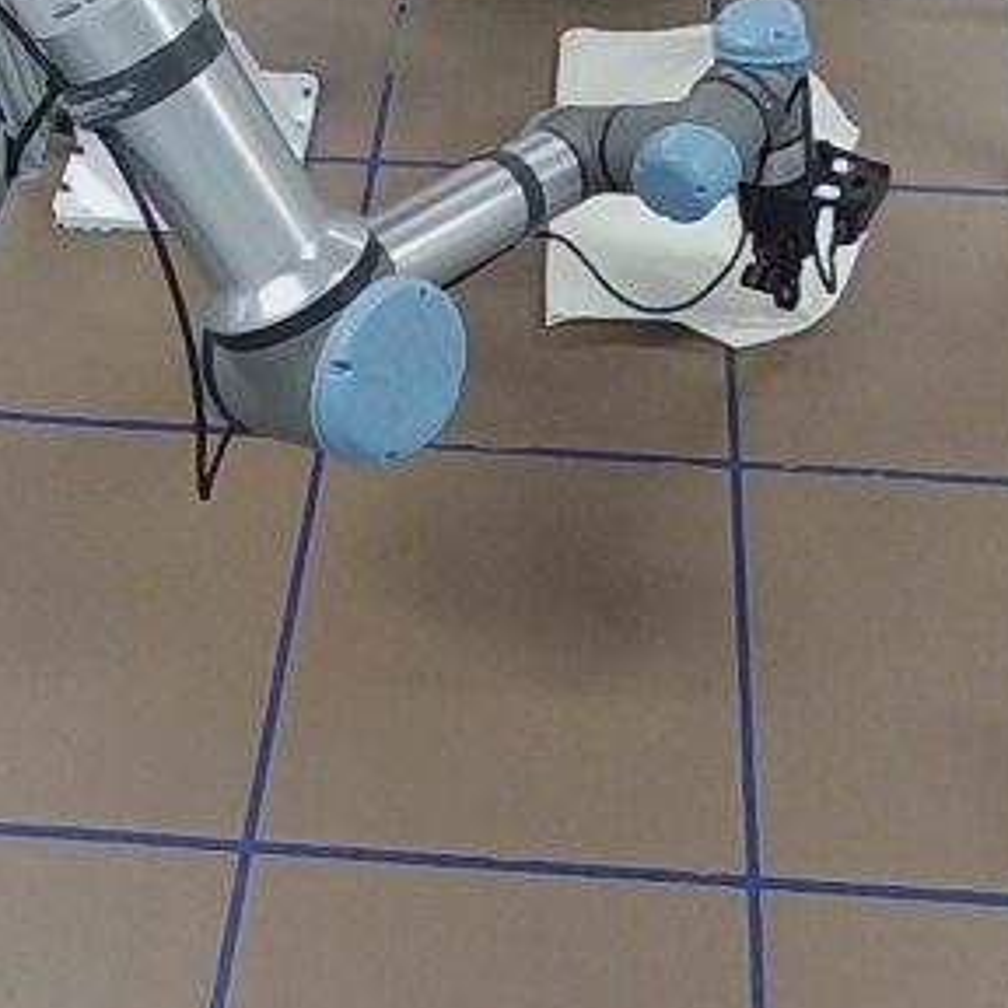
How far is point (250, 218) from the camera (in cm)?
72.1
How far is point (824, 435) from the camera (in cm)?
126.4
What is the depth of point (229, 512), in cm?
120.6
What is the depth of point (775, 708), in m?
1.092
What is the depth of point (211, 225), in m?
0.719
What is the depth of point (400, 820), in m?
1.036
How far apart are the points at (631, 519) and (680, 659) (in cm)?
15.0
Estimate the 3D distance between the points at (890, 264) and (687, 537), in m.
0.428
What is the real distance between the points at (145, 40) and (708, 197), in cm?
49.1
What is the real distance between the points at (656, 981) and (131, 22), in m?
0.746
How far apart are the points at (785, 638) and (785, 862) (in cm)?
20.2
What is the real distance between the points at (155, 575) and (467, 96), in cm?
72.8
